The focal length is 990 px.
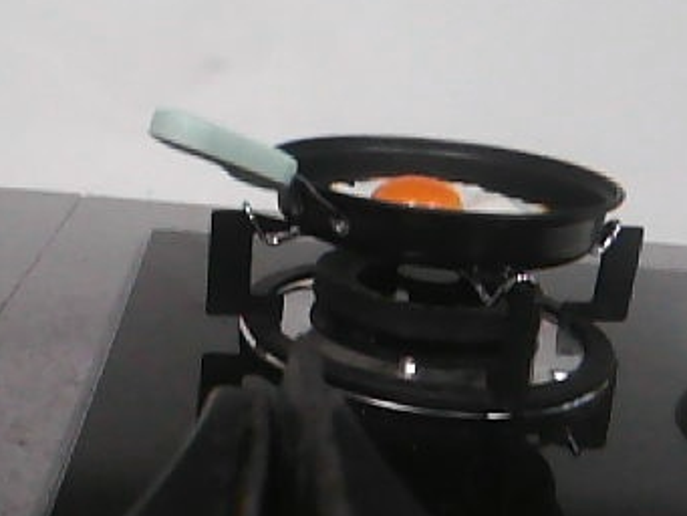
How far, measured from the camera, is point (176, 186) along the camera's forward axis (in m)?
0.734

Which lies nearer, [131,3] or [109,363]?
[109,363]

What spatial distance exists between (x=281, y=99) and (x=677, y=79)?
11.59 inches

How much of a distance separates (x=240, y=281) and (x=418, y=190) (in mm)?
91

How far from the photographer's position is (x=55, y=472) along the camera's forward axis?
339 millimetres

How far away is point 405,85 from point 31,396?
0.417 metres

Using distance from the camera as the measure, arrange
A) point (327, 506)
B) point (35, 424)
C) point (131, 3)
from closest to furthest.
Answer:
point (327, 506) → point (35, 424) → point (131, 3)

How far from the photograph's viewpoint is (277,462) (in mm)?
115

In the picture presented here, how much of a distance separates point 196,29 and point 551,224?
38.9cm

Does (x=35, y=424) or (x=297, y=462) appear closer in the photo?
(x=297, y=462)

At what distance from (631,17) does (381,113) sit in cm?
19.3

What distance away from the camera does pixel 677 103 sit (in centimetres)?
75.3

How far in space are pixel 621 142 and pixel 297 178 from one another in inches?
16.97

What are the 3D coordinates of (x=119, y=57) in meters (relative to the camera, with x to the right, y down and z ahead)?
(-0.161, -0.144, 0.699)

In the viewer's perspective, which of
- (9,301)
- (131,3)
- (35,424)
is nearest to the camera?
(35,424)

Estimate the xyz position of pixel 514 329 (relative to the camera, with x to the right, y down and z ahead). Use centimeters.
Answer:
(7.2, 3.0, 42.2)

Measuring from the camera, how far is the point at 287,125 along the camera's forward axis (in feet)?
2.389

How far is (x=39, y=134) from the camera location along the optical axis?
2.330 ft

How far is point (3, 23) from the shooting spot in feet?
2.240

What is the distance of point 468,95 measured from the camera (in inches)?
28.96

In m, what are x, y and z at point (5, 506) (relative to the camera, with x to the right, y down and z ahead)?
(-0.109, 0.080, 0.315)

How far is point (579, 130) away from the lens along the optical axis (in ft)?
2.467
